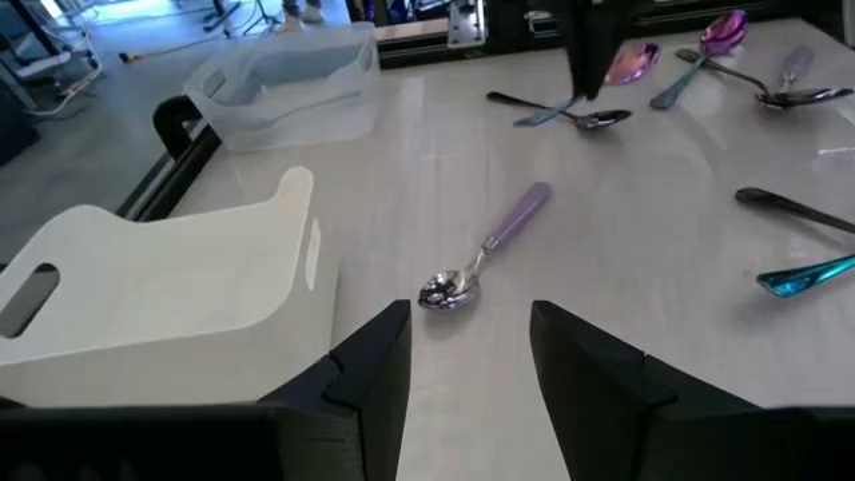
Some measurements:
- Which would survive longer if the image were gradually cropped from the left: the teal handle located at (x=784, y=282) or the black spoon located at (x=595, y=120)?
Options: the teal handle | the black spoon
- the teal handle
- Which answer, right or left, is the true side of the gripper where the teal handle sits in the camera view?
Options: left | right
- right
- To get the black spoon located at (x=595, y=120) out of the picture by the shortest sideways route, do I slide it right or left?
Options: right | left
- right
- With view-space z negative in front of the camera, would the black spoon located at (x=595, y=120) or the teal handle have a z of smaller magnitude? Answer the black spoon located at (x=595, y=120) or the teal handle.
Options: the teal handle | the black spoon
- the teal handle
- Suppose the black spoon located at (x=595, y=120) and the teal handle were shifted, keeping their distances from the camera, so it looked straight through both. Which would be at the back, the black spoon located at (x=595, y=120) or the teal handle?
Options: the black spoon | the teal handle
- the black spoon
